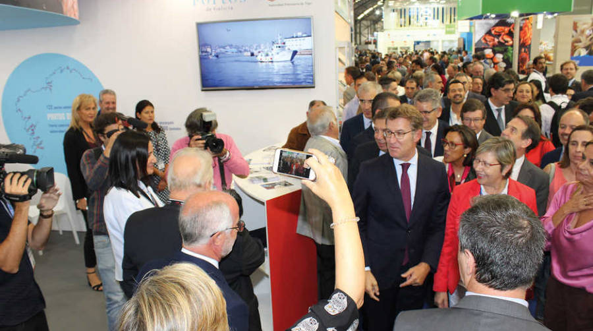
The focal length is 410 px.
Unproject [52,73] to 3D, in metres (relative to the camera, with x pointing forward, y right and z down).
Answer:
(5.89, -3.50, -1.32)

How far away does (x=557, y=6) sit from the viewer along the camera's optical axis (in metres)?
8.12

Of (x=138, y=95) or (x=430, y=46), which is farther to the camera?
(x=430, y=46)

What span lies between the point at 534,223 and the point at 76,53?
20.4ft

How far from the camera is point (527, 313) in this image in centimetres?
121

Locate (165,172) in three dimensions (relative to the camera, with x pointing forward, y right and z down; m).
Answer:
(3.72, -1.19, 0.06)

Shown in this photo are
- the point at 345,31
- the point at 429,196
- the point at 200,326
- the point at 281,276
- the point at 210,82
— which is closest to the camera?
the point at 200,326

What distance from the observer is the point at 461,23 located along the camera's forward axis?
1973 centimetres

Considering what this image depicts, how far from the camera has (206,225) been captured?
5.16 ft

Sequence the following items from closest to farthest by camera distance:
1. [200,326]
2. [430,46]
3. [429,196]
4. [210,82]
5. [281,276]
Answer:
[200,326], [429,196], [281,276], [210,82], [430,46]

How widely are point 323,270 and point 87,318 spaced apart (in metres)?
2.17

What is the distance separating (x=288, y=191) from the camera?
346 centimetres

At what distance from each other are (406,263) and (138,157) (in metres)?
1.73

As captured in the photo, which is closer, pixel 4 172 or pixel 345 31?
pixel 4 172

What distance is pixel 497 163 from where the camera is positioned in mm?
2336

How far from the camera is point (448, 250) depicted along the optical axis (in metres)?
2.50

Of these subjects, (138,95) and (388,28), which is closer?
(138,95)

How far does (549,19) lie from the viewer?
12.1m

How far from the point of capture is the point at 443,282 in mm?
2520

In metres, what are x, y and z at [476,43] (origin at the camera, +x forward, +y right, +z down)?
(9.75, 4.28, -2.89)

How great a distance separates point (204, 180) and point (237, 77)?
3731mm

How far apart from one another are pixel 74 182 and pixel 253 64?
265 cm

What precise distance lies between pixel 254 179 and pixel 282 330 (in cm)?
147
